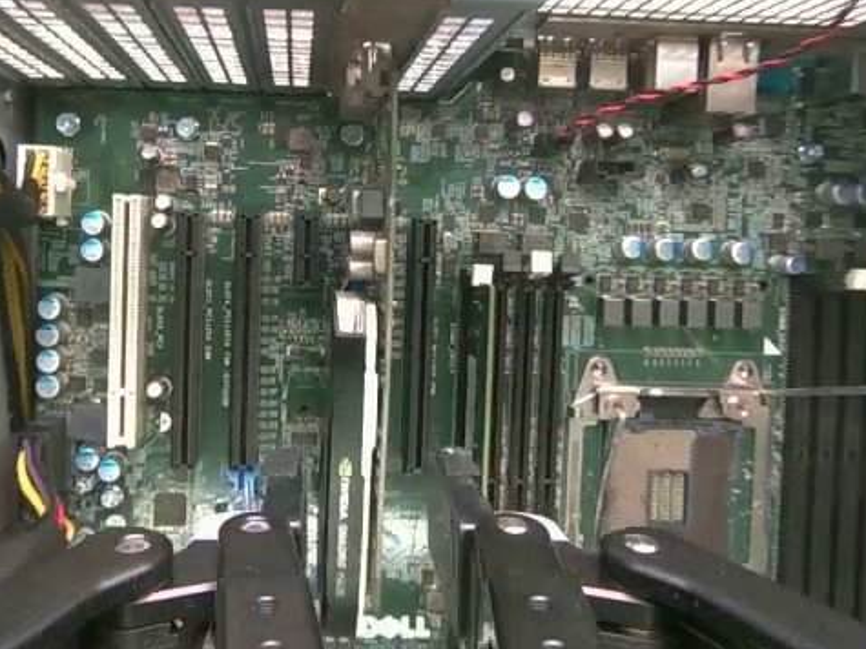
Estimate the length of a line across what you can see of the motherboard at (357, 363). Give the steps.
Actual size ~ 27.0 cm
Edges: (37, 363), (784, 363)
Size in pixels = 784 - 37 = 747 px
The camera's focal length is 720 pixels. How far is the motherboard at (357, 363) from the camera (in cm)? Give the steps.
Depth = focal length * actual size / size in pixels = 720 * 27.0 / 747 = 26.0 cm
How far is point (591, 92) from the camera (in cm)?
25.3
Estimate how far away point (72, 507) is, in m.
0.253
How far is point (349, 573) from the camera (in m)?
0.186
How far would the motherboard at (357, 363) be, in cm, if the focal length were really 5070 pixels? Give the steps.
Depth = focal length * actual size / size in pixels = 5070 * 27.0 / 747 = 183.3 cm
